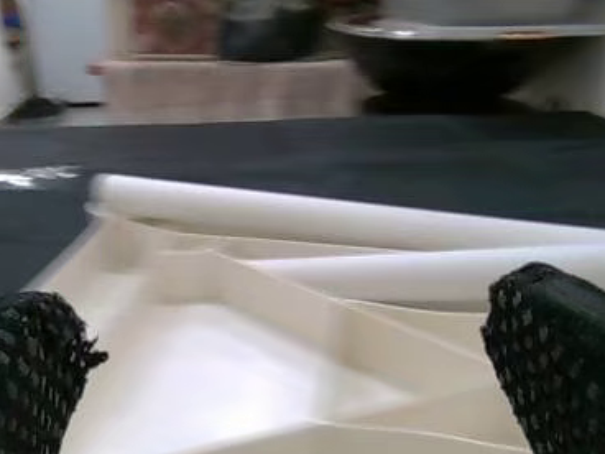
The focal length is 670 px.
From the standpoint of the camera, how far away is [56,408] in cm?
8.5

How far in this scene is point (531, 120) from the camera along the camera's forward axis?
869mm

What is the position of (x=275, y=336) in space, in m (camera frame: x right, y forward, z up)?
(-0.014, 0.336, -0.056)

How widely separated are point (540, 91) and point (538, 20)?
4.64 inches

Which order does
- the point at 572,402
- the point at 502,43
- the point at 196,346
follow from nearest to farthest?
1. the point at 572,402
2. the point at 196,346
3. the point at 502,43

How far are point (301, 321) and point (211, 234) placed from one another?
0.092 m

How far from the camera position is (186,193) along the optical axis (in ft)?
1.311

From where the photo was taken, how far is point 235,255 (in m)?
0.384

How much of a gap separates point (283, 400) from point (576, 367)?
0.220 meters

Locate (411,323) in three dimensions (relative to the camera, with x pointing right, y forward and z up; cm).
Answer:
(5.2, 32.3, -4.7)

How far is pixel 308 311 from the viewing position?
332mm

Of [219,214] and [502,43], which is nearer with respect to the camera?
[219,214]

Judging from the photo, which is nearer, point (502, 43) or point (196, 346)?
point (196, 346)

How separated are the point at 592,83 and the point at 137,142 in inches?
26.02

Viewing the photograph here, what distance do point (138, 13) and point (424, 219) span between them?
1.058 m

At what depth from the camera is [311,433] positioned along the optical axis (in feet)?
0.753

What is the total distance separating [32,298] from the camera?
89 millimetres

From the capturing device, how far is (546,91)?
41.64 inches

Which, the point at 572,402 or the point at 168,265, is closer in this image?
the point at 572,402

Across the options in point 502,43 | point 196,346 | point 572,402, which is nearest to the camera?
point 572,402

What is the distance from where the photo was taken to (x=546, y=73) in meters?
1.023

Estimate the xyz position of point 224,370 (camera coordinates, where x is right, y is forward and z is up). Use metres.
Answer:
(-0.037, 0.309, -0.068)

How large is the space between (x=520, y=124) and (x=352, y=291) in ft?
1.881
